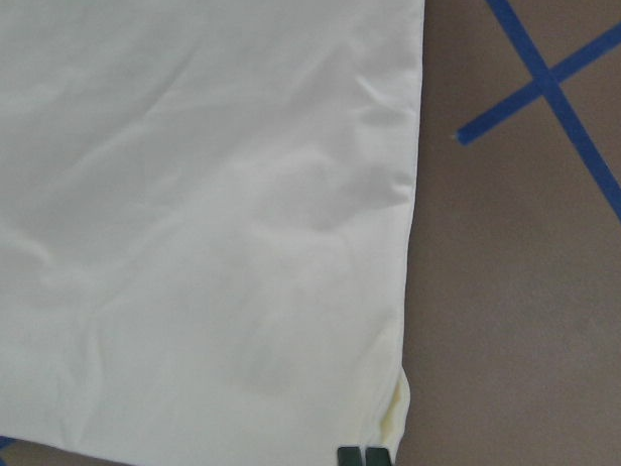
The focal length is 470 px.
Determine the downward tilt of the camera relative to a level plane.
83 deg

